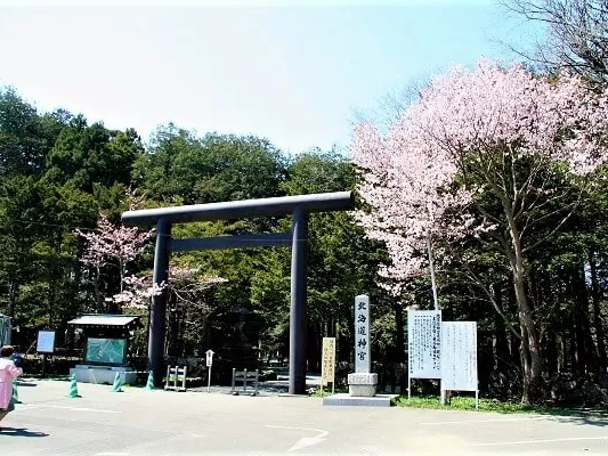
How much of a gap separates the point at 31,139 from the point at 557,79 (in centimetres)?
4291

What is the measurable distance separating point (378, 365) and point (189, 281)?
859 cm

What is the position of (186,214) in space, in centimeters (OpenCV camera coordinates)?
(-415, -46, 1926)

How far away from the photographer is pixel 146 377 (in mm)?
19563

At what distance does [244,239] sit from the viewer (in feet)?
61.1

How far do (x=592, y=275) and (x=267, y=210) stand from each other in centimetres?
1233

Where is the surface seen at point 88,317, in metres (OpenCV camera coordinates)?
(-7.92, 3.29, 20.11)

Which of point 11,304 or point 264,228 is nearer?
point 11,304

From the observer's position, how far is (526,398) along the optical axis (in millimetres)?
15452

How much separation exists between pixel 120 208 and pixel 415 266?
16598 millimetres

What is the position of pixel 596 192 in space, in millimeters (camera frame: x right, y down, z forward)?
(8462, -1041, 15453)

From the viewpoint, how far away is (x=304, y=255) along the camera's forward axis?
668 inches

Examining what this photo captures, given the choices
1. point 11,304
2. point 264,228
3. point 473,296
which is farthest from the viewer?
point 264,228

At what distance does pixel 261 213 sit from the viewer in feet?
58.9

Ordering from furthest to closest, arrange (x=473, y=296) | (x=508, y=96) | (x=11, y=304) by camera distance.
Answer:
(x=11, y=304), (x=473, y=296), (x=508, y=96)

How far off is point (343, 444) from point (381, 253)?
43.8ft

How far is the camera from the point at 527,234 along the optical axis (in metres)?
18.8

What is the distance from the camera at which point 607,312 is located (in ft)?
66.7

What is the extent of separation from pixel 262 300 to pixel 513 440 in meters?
16.6

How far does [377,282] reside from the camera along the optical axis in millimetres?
21431

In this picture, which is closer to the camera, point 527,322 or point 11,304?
point 527,322

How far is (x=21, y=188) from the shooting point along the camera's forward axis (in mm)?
25482

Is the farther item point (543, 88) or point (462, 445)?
point (543, 88)
